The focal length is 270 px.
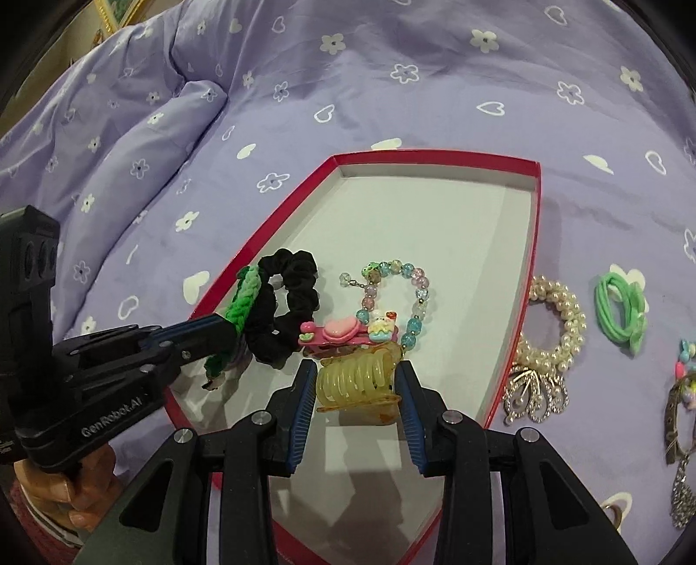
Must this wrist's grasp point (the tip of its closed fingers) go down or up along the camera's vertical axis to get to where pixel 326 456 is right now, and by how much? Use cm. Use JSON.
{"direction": "down", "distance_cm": 4.6}

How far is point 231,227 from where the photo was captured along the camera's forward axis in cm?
26.7

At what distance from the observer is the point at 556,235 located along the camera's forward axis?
14.9 centimetres

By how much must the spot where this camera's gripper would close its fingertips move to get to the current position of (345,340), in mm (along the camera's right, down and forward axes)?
(-5, -14, 12)

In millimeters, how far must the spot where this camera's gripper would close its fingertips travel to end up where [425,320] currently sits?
49

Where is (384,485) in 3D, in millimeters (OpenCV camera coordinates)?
(14, 89, 104)

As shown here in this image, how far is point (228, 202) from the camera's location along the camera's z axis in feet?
0.98

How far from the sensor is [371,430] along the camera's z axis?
0.12 meters

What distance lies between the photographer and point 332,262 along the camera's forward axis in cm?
20.0

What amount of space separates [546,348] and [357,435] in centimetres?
11.1

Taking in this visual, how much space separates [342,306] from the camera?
0.570 feet

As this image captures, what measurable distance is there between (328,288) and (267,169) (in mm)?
227

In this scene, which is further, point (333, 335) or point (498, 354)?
point (333, 335)

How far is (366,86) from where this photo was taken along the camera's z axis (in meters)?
0.30

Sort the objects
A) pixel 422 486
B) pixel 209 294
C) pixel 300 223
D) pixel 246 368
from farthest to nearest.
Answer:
1. pixel 300 223
2. pixel 209 294
3. pixel 246 368
4. pixel 422 486

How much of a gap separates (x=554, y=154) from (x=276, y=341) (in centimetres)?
29.5

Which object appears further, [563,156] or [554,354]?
[563,156]

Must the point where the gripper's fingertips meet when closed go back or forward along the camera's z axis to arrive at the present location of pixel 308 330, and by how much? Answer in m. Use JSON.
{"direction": "forward", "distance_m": 0.025}

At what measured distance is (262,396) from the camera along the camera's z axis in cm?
15.5

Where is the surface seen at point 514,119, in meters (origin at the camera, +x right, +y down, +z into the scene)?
(0.181, -0.201, 0.209)

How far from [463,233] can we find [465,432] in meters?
0.14

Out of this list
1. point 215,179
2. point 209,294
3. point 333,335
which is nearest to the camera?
point 333,335

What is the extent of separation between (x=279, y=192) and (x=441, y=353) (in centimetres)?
24.4

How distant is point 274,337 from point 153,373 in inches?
3.15

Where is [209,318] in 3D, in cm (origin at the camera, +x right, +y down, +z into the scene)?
(-9.4, 1.3, 15.6)

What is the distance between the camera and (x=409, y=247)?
0.18 meters
